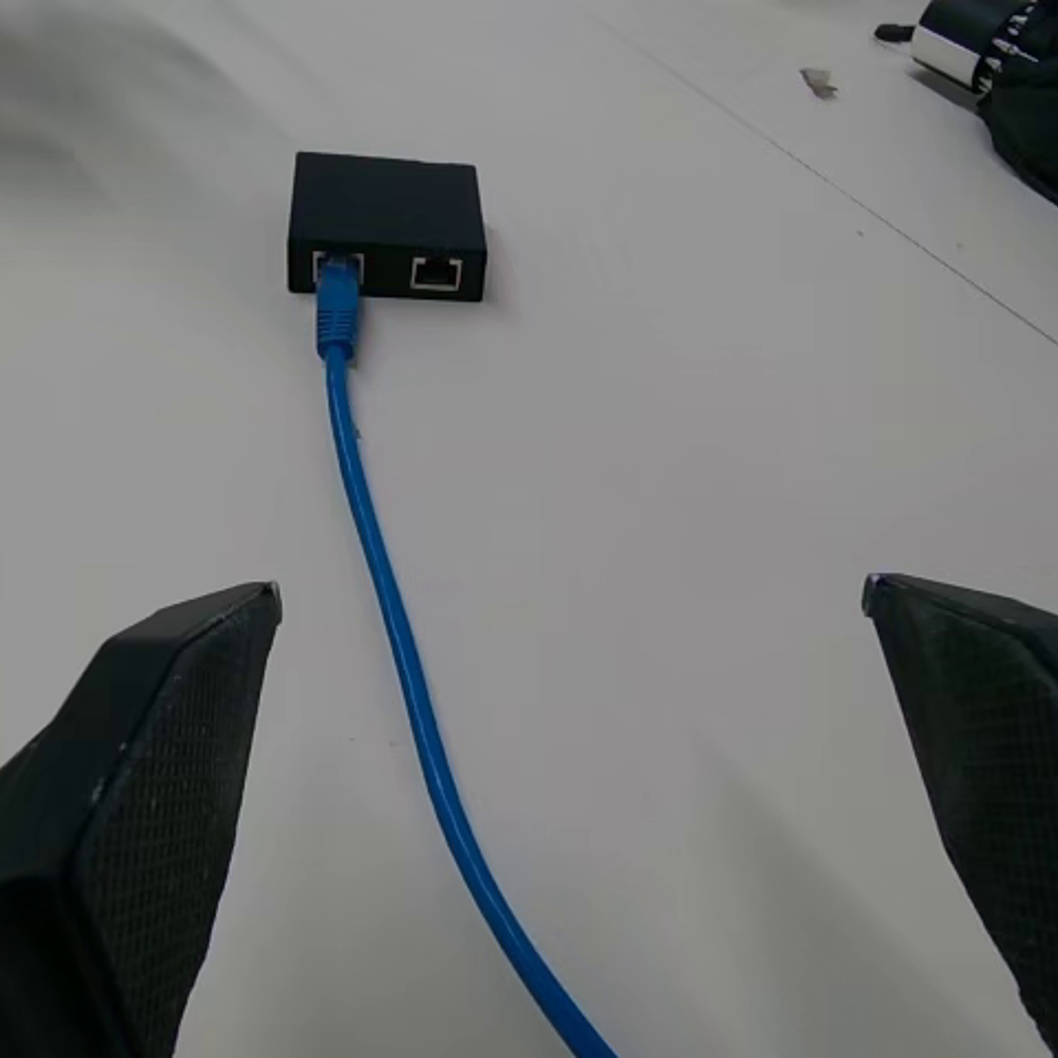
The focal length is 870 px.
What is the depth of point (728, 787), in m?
0.16
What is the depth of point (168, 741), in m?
0.07
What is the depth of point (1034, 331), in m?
0.30
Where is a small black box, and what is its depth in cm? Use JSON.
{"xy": [406, 219], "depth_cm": 24.7}
